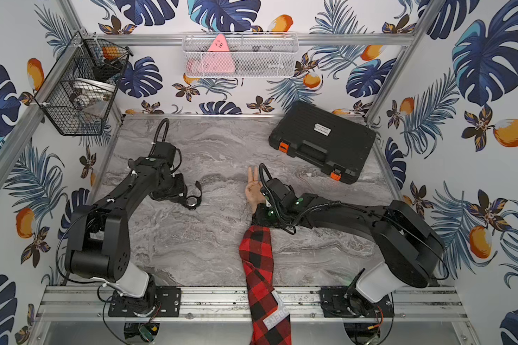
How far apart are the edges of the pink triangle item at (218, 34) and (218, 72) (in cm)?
13.1
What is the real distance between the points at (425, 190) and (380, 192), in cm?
13.9
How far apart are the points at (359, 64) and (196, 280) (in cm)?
100.5
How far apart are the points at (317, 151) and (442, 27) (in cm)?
56.0
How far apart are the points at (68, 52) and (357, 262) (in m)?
1.167
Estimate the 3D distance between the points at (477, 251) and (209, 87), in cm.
104.2
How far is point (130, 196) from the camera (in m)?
0.527
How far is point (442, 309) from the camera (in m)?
0.760
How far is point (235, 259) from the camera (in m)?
0.837
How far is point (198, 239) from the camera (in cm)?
88.0
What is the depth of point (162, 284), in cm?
79.8
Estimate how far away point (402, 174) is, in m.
1.033
